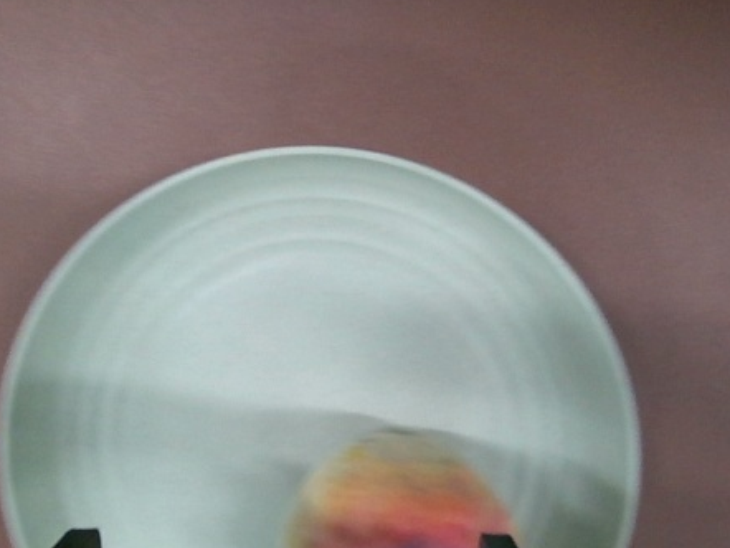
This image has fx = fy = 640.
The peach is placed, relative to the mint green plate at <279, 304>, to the right in this shot.
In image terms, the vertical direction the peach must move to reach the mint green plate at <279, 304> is up.
